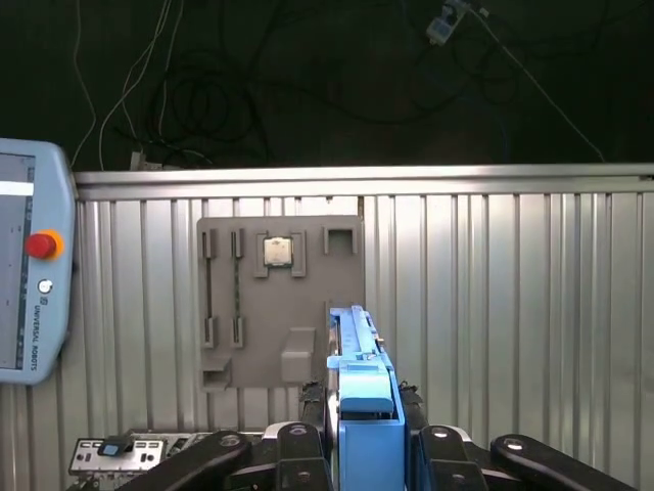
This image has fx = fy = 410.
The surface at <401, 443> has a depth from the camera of 0.125 metres.
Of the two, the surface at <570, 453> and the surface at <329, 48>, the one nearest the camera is the surface at <570, 453>.
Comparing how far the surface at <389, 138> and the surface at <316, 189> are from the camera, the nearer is the surface at <316, 189>.
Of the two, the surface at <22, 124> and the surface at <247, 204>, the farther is the surface at <22, 124>.
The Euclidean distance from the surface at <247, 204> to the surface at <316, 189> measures 0.089 metres.
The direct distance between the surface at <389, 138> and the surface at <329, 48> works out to 0.351 metres.
